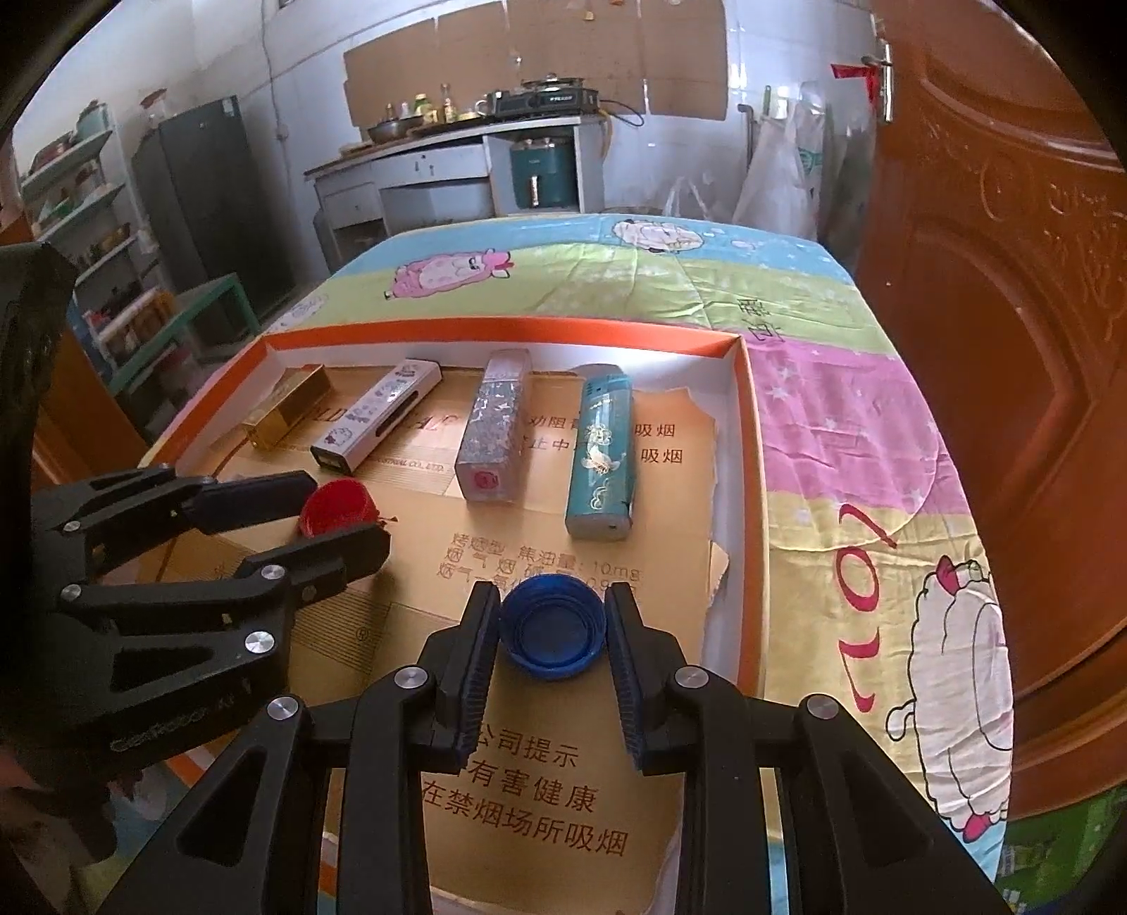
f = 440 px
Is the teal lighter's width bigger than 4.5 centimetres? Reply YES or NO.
NO
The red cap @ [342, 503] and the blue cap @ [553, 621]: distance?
It's about 9.4 centimetres.
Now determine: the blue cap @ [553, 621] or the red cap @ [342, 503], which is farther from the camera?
The red cap, it's more distant.
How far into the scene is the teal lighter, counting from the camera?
I'd estimate 14.6 centimetres.
